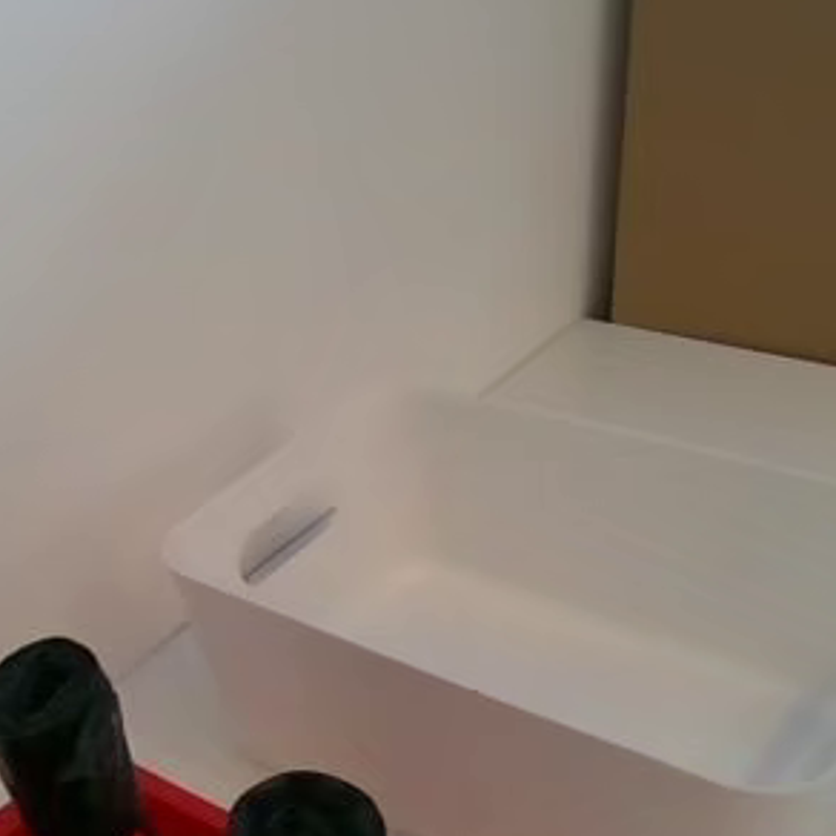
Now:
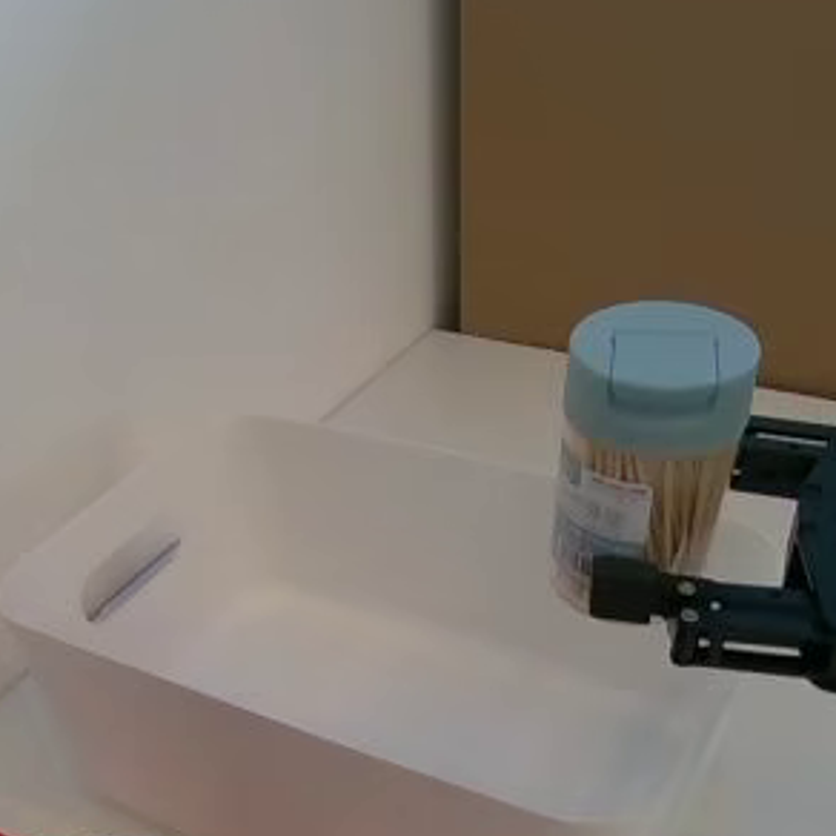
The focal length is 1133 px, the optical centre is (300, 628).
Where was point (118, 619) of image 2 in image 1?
[272, 581]
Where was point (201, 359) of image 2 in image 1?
[360, 333]
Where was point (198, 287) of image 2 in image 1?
[361, 261]
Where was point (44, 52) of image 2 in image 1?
[230, 23]
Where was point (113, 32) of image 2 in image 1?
[295, 5]
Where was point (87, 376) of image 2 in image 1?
[251, 344]
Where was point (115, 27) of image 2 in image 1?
out of view
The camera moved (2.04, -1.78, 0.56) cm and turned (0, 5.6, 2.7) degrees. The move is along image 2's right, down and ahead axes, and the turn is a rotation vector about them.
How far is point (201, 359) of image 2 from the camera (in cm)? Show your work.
Same point in image 1: (360, 333)
Lens distortion: small
Without the rotation = (360, 333) rotated by (0, -5.6, -2.7) degrees = (235, 333)
Parallax in x = 235 - 201 = 34 px
Pixels from centre = 235 - 300 = -65 px
Depth = (focal length * move right - pixels from centre * move ahead) / parallax = (1133 * 2.04 - (-65) * 0.56) / 34 = (2311.32 - (-36.4)) / 34 = 2347.72 / 34 = 69.1 cm
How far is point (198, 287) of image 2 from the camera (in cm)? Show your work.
Same point in image 1: (361, 261)
Lens distortion: small
Without the rotation = (361, 261) rotated by (0, -5.6, -2.7) degrees = (233, 261)
Parallax in x = 233 - 198 = 35 px
Pixels from centre = 233 - 300 = -67 px
Depth = (focal length * move right - pixels from centre * move ahead) / parallax = (1133 * 2.04 - (-67) * 0.56) / 35 = (2311.32 - (-37.52)) / 35 = 2348.84 / 35 = 67.1 cm
